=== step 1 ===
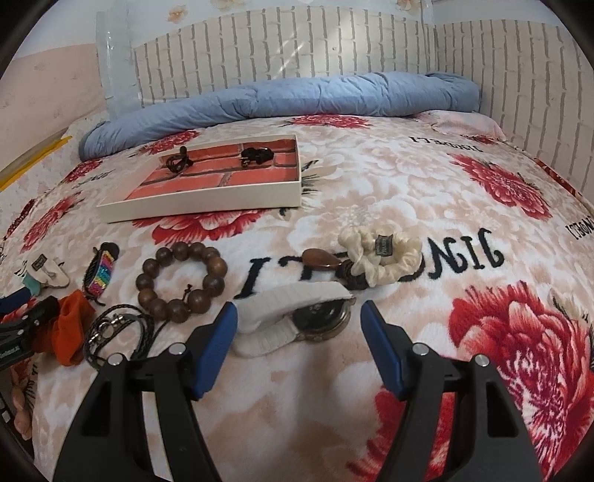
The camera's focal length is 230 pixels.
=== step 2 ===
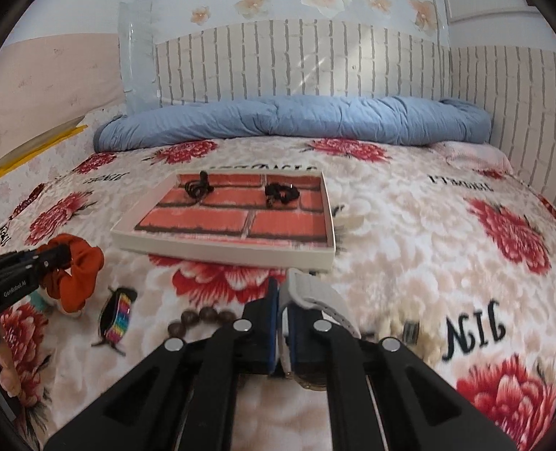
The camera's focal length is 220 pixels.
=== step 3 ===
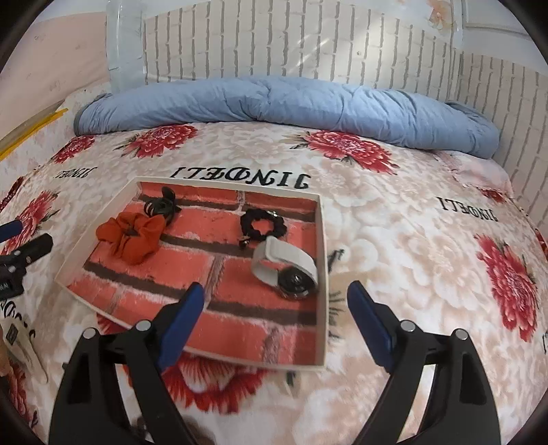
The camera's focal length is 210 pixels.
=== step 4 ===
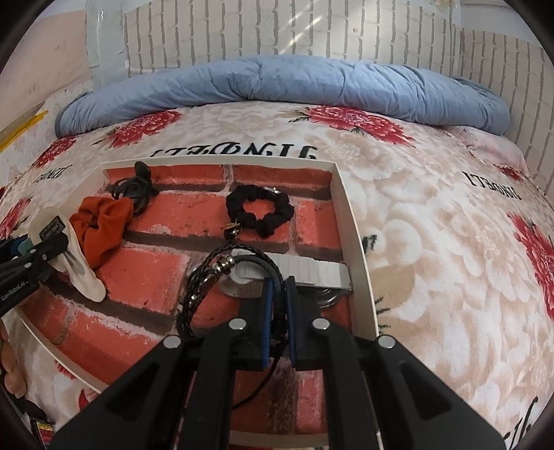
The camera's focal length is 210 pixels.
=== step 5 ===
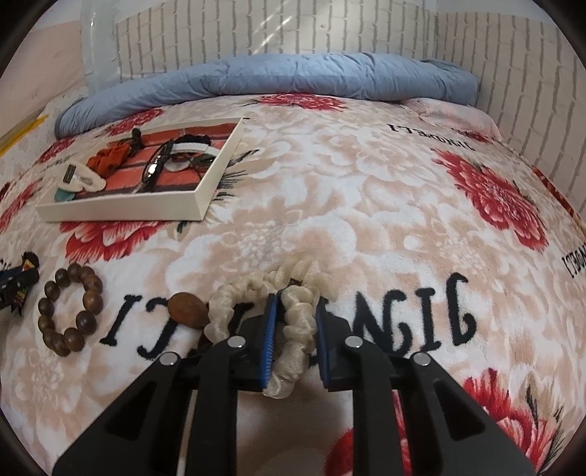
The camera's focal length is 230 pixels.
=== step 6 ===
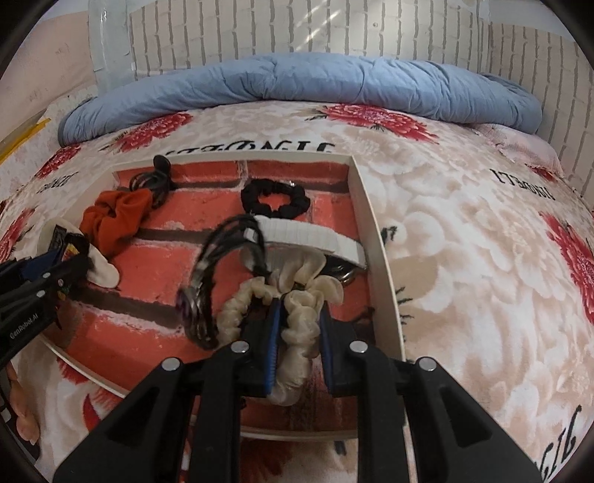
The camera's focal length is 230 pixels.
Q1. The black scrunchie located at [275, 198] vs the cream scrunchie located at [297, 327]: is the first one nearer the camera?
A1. No

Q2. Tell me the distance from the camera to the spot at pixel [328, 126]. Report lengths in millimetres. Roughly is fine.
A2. 371 mm

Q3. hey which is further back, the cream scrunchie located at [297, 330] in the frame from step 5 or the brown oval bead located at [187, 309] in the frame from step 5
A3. The brown oval bead

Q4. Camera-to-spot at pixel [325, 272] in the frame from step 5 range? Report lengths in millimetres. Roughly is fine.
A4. 159 mm

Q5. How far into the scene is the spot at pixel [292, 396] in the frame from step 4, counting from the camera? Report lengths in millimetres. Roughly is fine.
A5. 97 mm

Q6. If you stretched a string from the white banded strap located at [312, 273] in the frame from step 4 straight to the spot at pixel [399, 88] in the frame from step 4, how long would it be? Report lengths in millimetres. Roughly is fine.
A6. 665 mm

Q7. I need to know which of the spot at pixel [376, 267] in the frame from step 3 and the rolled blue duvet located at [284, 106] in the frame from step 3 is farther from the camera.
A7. The rolled blue duvet located at [284, 106] in the frame from step 3

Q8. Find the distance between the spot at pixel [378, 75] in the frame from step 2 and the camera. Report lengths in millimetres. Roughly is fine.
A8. 955 mm

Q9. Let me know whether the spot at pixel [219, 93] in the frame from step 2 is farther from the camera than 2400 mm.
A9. No

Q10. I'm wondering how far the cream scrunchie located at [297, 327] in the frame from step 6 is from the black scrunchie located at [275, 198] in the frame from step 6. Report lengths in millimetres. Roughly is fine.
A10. 144 mm

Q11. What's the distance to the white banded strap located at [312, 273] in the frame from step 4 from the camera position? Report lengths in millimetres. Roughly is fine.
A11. 135 mm

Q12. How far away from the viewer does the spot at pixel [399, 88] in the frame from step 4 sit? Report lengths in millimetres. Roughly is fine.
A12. 473 mm

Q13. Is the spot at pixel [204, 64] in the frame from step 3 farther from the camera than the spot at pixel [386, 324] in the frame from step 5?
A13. Yes

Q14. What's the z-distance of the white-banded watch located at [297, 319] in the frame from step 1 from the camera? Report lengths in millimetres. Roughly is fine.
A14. 147 mm

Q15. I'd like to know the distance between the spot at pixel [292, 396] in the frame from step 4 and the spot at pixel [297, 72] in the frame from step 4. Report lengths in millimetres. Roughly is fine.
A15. 688 mm

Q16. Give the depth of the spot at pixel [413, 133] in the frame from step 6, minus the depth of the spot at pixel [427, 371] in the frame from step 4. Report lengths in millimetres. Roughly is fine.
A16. 344 mm

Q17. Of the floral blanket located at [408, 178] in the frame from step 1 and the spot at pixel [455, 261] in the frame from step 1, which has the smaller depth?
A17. The spot at pixel [455, 261] in the frame from step 1

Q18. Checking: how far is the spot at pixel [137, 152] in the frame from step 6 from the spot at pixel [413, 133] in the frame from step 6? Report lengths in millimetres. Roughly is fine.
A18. 568 mm

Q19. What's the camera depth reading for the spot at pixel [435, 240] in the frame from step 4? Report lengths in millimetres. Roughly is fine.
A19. 176 mm

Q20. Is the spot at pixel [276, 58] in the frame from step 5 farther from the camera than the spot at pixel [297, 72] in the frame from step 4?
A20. Yes

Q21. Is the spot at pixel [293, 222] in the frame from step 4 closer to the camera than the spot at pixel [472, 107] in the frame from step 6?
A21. Yes

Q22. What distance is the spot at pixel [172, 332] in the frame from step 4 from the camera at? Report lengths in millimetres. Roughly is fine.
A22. 120 mm

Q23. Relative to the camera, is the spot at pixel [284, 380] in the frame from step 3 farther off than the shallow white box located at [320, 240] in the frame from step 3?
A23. No

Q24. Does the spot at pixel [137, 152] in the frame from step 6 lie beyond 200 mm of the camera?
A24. Yes

